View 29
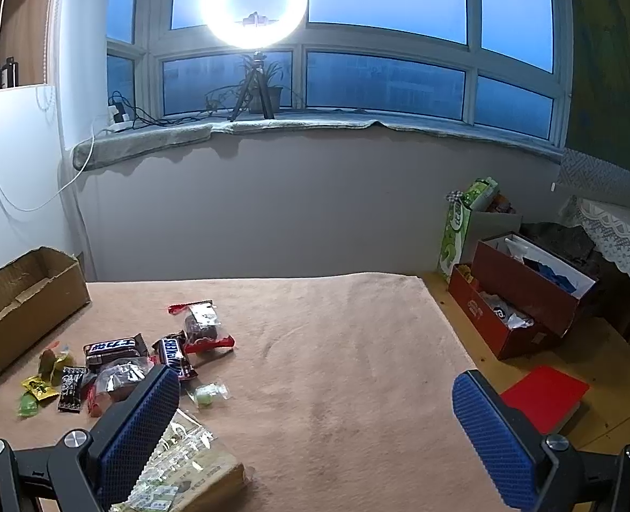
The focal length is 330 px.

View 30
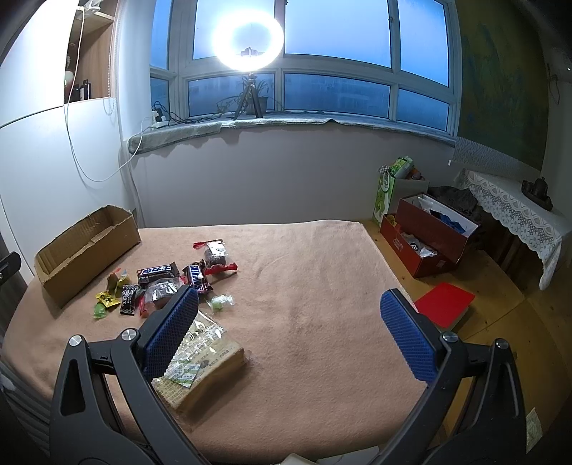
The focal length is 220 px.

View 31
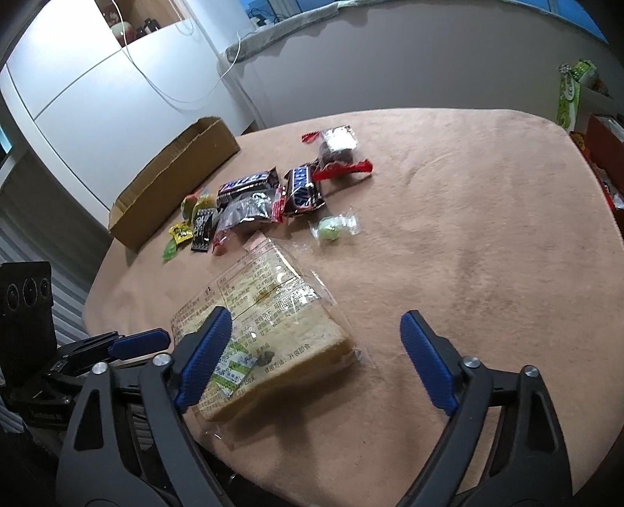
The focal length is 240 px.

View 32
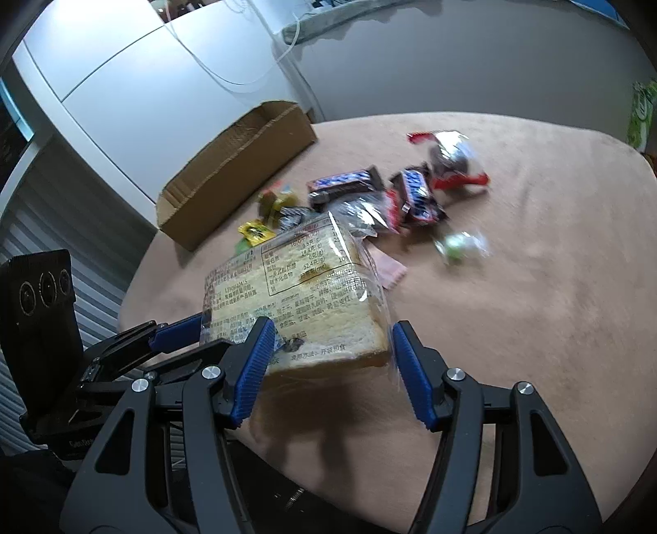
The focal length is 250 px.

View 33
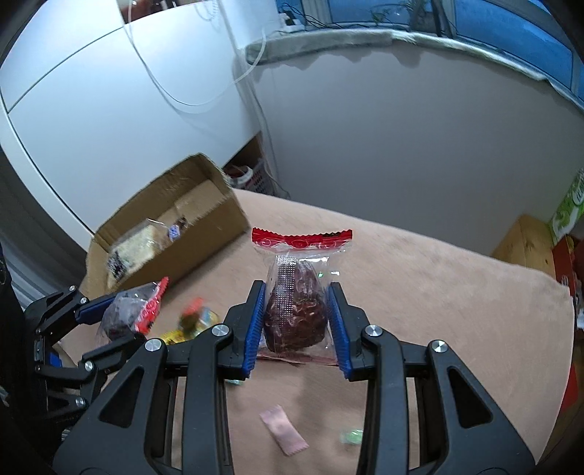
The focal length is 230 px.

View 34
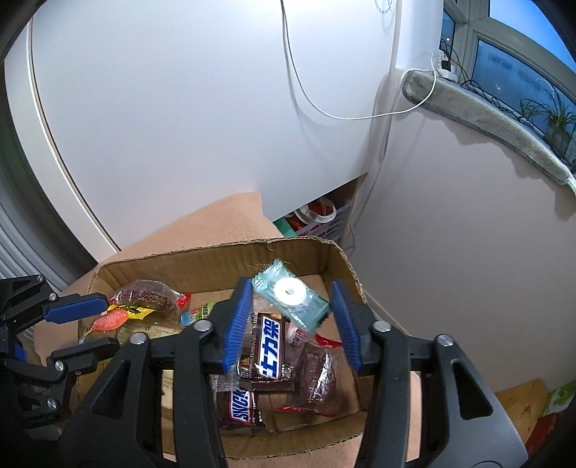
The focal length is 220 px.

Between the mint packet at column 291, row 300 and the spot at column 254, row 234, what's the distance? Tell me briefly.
Around 183 mm, point to point.
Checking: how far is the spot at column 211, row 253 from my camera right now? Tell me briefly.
About 194 mm from the camera.
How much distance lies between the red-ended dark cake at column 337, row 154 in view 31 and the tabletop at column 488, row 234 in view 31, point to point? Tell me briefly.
It's about 145 mm.
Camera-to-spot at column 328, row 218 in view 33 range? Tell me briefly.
I'd estimate 276 mm.
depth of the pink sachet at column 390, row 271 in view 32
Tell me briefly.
Estimated at 183 mm.
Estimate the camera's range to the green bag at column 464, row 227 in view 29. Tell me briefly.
That's 832 mm.
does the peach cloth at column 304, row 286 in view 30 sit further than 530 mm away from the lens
No
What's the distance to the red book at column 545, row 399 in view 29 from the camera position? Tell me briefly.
The depth is 513 mm.
